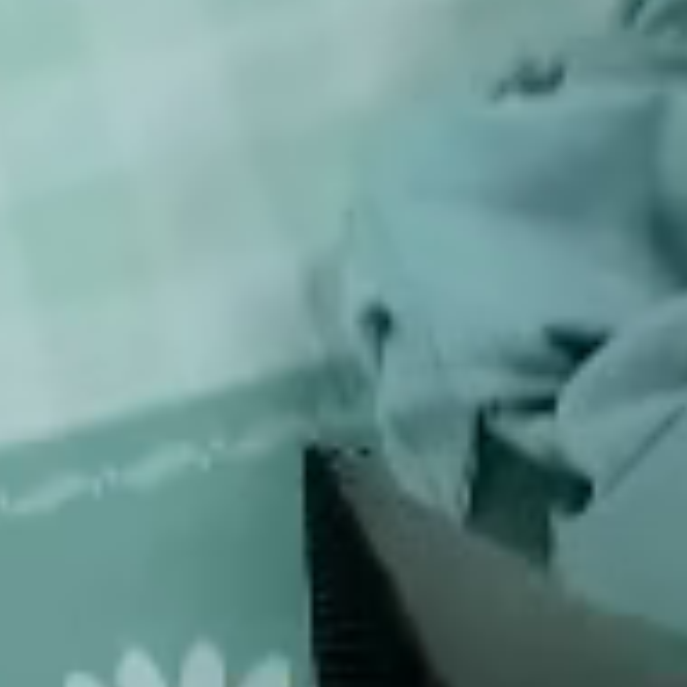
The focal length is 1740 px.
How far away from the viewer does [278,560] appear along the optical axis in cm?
53.6

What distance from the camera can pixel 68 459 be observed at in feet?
1.761

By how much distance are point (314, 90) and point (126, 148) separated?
0.064 metres

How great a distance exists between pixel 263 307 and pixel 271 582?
85 millimetres

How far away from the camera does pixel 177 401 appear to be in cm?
54.2

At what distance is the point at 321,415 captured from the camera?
54.5cm

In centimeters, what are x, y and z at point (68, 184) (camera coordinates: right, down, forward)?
(-8.8, -5.1, 55.2)

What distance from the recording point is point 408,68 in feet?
1.858

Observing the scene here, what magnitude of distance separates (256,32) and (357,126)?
0.046 m

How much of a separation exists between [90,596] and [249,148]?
15.0cm

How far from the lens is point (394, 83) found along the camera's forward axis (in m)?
0.565

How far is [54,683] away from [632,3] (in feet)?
0.926

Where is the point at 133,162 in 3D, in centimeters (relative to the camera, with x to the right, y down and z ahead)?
(-6.7, -5.8, 55.4)

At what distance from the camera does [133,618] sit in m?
0.530

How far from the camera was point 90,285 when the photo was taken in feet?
1.793

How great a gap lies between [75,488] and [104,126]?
0.384ft

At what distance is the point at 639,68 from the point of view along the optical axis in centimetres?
54.3

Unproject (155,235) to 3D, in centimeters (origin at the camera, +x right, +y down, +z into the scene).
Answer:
(-6.0, -3.4, 55.1)
